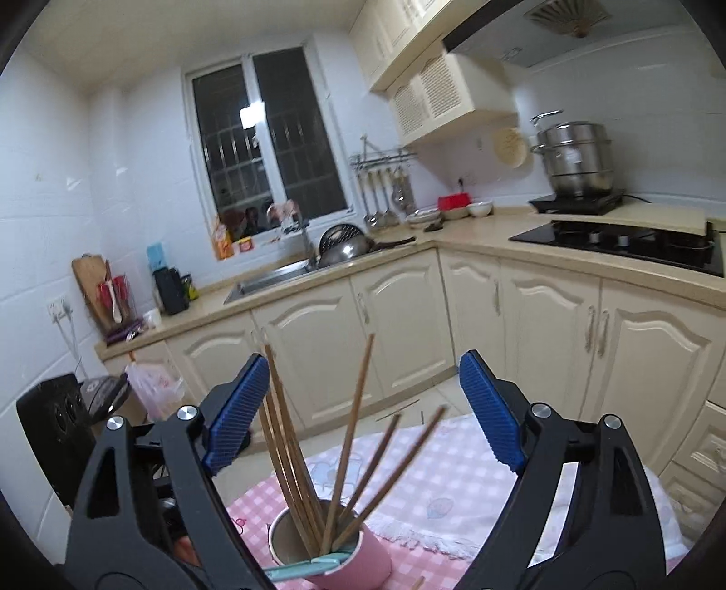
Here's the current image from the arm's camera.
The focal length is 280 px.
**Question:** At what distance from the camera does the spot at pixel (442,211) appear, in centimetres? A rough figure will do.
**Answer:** About 166 cm.

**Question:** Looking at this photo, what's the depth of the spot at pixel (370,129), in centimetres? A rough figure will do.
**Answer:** About 162 cm.

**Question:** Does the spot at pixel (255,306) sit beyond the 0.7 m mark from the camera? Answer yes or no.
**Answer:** Yes.

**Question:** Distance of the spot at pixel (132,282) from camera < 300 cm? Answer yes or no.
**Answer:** Yes.

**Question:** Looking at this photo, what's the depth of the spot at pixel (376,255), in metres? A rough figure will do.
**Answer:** About 1.20 m.

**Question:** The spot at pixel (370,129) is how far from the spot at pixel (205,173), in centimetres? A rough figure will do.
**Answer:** About 107 cm.

